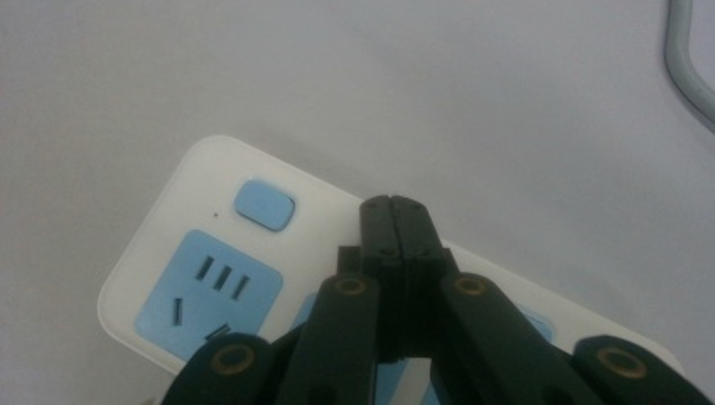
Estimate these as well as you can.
The estimated distance from the blue button seen at column 262, row 203 to the power strip seen at column 226, row 264 is 21 millimetres.
The real-world length of the blue button seen at column 262, row 203 comes to approximately 18 millimetres.
The blue button seen at column 262, row 203 lies at roughly 113 millimetres from the camera.
The blue button seen at column 262, row 203 is approximately 12 millimetres in width.
From the lens, the power strip is about 110 millimetres away.
